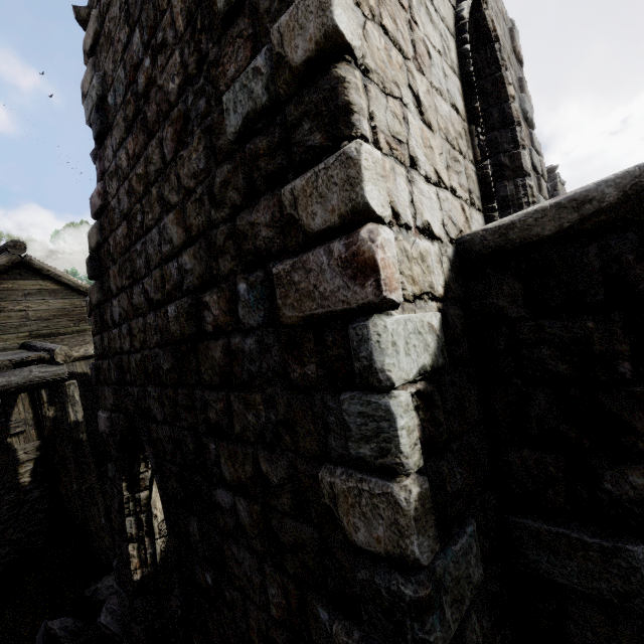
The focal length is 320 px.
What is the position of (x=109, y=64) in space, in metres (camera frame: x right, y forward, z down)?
(-2.65, 4.02, -3.21)

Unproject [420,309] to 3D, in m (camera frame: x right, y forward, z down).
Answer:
(0.55, 1.80, -0.07)

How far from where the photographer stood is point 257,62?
77.0 inches

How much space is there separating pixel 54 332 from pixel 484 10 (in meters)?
12.5

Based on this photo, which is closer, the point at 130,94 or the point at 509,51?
the point at 130,94

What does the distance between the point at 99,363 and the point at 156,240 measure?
329 cm

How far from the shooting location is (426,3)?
258cm

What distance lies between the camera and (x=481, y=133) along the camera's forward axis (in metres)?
2.92

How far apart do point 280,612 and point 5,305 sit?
11196 millimetres

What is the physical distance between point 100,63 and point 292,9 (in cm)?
419

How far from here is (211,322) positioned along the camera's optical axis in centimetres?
263

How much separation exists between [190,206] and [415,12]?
89.0 inches

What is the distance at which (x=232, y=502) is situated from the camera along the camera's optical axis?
2590 mm

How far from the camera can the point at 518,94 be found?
17.2 ft

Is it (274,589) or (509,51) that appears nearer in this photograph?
(274,589)

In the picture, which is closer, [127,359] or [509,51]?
[127,359]

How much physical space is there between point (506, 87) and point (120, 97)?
488 cm

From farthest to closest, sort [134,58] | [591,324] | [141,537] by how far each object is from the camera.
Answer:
1. [141,537]
2. [134,58]
3. [591,324]

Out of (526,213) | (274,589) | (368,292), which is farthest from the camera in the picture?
(274,589)

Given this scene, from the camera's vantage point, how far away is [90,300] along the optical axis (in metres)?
5.26

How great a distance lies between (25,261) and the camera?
30.3 feet

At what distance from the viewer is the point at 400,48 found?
2.10m

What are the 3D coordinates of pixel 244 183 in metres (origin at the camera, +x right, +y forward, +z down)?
(-0.53, 2.20, -0.94)
